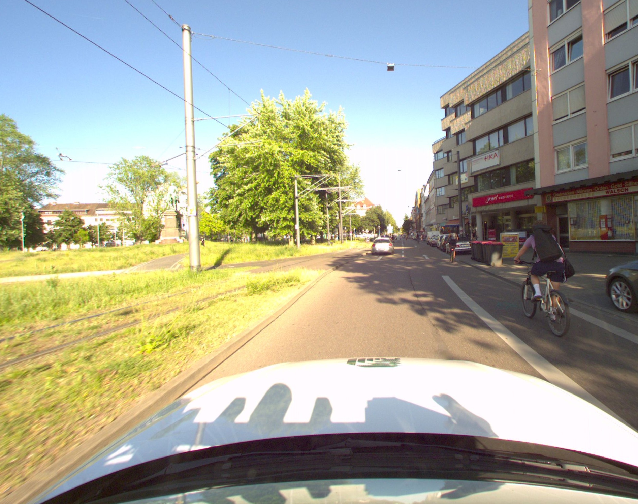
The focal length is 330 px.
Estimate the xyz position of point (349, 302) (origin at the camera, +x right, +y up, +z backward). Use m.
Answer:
(0.78, -1.15, -7.63)

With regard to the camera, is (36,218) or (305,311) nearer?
(305,311)

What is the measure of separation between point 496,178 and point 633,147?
21.4 meters

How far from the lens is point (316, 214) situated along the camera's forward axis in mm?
33011

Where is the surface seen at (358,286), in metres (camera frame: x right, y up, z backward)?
(1.29, -1.05, -10.15)

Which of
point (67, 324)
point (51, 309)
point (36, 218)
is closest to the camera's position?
point (67, 324)

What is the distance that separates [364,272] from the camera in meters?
14.0

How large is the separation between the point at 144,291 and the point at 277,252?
595 inches

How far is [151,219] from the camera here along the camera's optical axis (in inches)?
3242

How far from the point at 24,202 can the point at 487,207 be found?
233 feet

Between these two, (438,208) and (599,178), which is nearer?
(599,178)

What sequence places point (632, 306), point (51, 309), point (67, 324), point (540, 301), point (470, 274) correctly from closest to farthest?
point (540, 301) < point (632, 306) < point (67, 324) < point (51, 309) < point (470, 274)

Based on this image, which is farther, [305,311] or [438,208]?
[438,208]

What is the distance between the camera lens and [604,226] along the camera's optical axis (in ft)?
48.0

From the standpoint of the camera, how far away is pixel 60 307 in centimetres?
900

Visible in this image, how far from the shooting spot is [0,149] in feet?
177

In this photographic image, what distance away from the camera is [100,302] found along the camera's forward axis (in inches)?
377

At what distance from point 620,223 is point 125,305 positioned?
20.8 meters

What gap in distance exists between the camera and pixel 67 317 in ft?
26.6

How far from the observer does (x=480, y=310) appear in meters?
6.08

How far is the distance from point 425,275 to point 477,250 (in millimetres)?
5969

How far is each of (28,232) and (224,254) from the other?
2199 inches

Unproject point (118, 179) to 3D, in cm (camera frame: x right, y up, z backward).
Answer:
(-4280, 1593, -7838)
